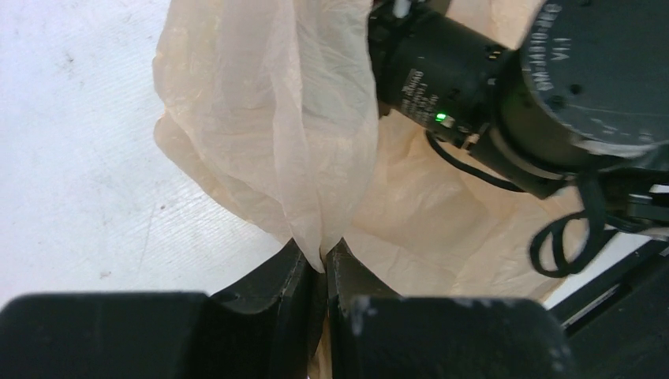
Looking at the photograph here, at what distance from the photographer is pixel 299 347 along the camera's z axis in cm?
9.1

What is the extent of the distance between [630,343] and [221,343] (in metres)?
0.460

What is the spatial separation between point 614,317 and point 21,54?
600mm

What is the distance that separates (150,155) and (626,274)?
0.483 meters

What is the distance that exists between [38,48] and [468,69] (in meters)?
0.338

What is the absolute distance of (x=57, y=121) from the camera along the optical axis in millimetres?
282

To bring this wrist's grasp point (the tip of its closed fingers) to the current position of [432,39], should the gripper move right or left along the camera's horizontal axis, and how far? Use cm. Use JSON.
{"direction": "right", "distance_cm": 5.4}

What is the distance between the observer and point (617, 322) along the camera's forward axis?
1.129 ft

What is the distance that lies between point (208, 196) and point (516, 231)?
0.905 ft

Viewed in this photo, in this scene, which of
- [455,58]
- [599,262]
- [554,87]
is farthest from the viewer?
[599,262]

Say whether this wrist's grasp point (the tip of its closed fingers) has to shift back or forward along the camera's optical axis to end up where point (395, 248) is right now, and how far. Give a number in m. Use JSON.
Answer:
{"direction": "forward", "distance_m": 0.157}

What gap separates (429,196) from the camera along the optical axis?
0.305m

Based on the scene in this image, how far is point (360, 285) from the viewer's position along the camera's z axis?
8.2cm

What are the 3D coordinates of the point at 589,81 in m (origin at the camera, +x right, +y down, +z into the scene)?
(0.088, -0.038, 0.115)

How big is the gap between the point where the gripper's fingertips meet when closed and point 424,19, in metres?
0.119

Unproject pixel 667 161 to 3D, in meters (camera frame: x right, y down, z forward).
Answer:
(0.129, -0.013, 0.131)

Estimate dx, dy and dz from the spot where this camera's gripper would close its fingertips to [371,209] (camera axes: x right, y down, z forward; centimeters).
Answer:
(4.0, -0.3, 15.1)

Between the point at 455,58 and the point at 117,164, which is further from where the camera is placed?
the point at 117,164

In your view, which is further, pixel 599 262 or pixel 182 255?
pixel 599 262

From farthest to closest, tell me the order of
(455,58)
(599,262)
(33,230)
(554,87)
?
(599,262), (33,230), (455,58), (554,87)

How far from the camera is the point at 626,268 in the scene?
353mm

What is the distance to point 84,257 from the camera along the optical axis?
0.922 feet

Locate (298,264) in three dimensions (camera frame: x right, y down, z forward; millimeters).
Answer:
(-10, 20, 98)

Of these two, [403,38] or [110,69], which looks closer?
[403,38]

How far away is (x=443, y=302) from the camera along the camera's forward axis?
0.033 meters

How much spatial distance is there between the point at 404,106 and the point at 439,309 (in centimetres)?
16.4

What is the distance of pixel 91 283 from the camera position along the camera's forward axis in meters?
0.281
